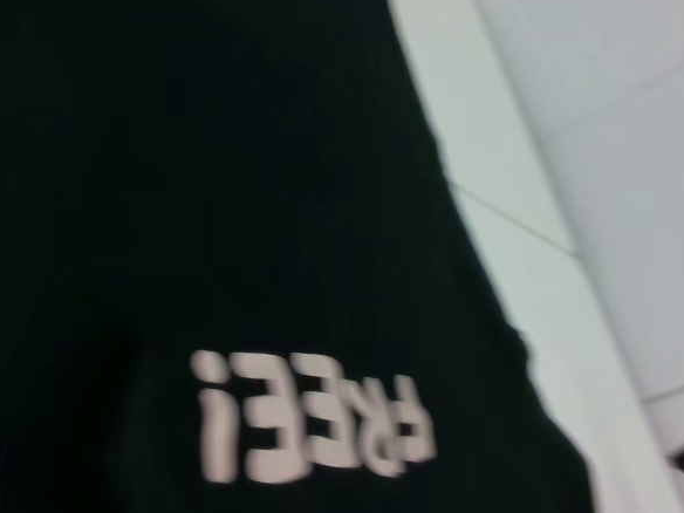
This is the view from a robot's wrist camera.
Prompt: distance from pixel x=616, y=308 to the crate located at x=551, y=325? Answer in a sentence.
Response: The camera can't see the crate from here.

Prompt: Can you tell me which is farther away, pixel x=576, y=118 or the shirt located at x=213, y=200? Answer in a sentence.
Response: It's pixel x=576, y=118.

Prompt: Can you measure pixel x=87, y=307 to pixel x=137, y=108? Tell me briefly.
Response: 0.104 meters

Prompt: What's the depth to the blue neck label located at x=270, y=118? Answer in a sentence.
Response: I'd need a view that shows the blue neck label, and this one doesn't.

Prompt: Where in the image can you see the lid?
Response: This photo doesn't show any lid.

